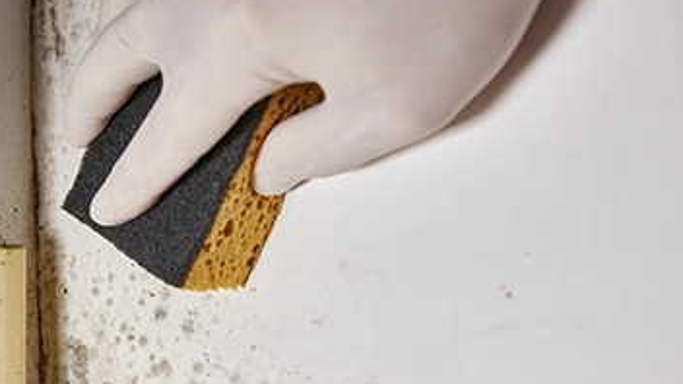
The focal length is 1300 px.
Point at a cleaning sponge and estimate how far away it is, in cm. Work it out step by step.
Pixel: (198, 202)
Edge pixels: (107, 239), (321, 99)
Span in the image = sqrt((321 - 107)^2 + (239 - 99)^2) = 256 px
True span ≈ 8.8 cm
Distance from the camera = focal length * true span / span in the image = 1300 * 8.8 / 256 = 44.7 cm
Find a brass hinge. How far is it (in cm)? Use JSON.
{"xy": [10, 367], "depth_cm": 52.7}
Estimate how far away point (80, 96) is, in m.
0.473
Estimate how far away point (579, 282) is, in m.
0.400
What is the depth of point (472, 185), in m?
0.423
